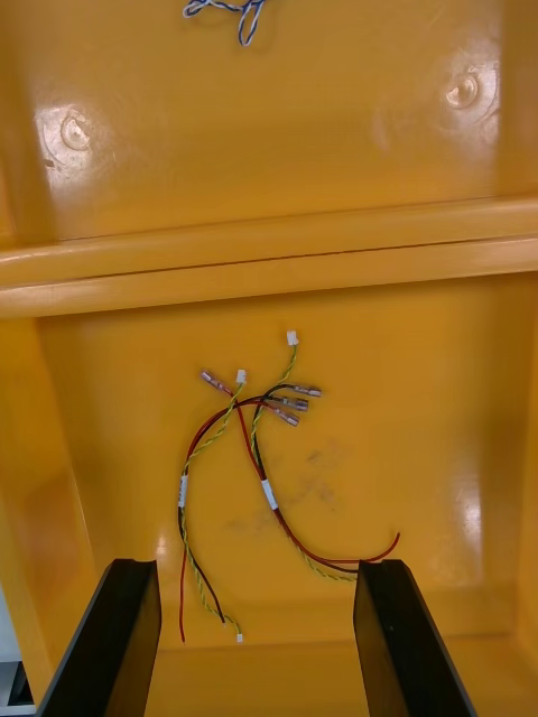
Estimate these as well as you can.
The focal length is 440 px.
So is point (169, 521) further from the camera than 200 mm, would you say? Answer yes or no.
yes
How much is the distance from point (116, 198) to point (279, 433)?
171 mm
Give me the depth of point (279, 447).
286 mm
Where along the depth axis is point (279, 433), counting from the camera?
284 mm
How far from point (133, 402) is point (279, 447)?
97 mm
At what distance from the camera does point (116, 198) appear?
250 mm
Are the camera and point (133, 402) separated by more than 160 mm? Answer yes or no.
yes
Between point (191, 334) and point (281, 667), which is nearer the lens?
point (191, 334)
